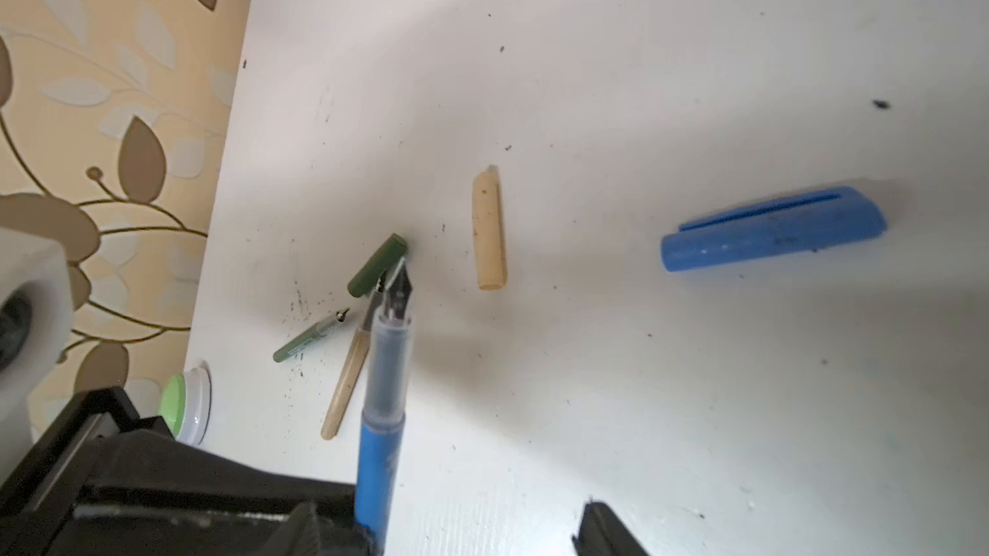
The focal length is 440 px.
If the blue cap at (830, 217) were turned to face the tan pen at (332, 429), would it be facing to the right or left in the photo?
Answer:
Left.
With y growing downward, would a filter keeping objects whose y is smaller than the y of the green cap at (393, 249) keep the tan pen at (332, 429)?
Answer:
No.
If a card slides sideways across the lens and the blue cap at (830, 217) is still visible after the green cap at (393, 249) is hidden, which side did the card come from, left or right?
Answer:
Left.
Measuring sideways from the green pen at (319, 329), which edge of the frame, left or right, could a ruler reach in the shortest distance?
Answer:
Left.
If the camera faces along -z, as in OpenGL, which would have the smaller z coordinate, the blue cap at (830, 217) or the tan pen at (332, 429)?
Answer:
The tan pen.
Sorting items by how far they are from the camera, farthest first, does the green cap at (393, 249) come after the blue cap at (830, 217)?
Answer:
No.
